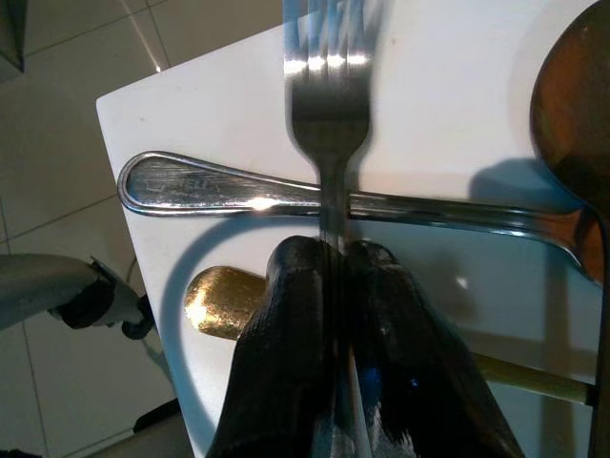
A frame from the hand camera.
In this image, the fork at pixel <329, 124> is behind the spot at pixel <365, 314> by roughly 5 centimetres.
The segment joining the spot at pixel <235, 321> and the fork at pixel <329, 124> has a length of 7 centimetres.
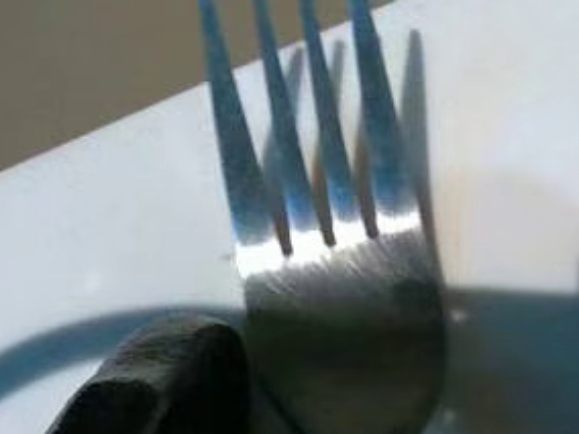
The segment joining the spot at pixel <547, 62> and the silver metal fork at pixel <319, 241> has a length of 5 centimetres.
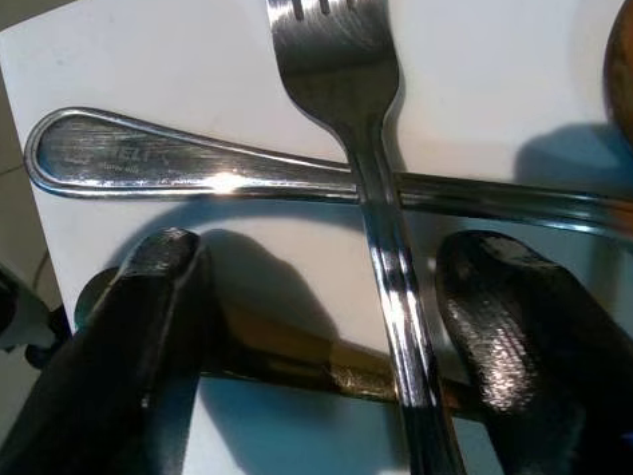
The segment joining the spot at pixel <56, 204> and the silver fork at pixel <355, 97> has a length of 7 centimetres.
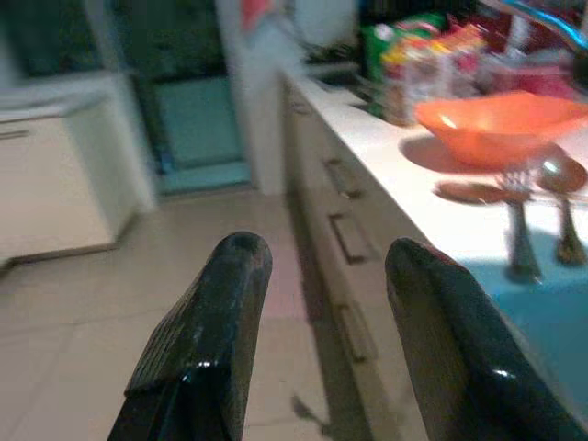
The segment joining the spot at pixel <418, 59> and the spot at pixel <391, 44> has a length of 5 centimetres.
